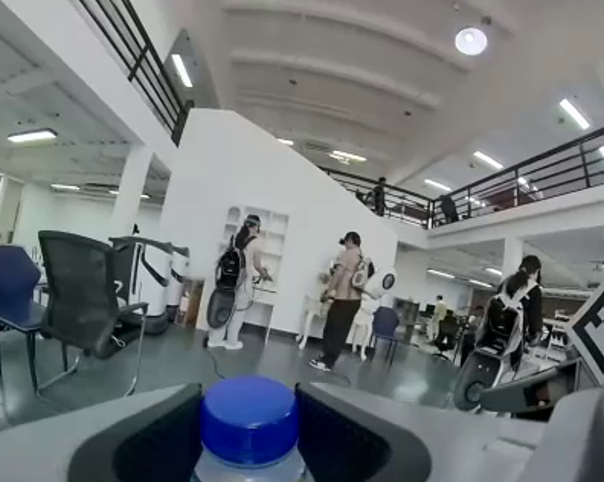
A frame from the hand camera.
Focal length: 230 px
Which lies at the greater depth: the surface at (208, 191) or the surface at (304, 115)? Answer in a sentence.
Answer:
The surface at (304, 115) sits farther back.
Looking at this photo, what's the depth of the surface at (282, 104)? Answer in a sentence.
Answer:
It's roughly 7.03 m from the lens.
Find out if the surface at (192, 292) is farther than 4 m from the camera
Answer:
nope
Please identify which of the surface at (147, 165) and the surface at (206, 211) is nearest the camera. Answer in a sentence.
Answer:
That's the surface at (147, 165).
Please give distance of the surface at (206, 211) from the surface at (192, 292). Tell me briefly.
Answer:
Roughly 1.39 m in a straight line.
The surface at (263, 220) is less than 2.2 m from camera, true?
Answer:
nope
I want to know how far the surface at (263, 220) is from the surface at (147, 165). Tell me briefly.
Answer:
approx 1.94 m
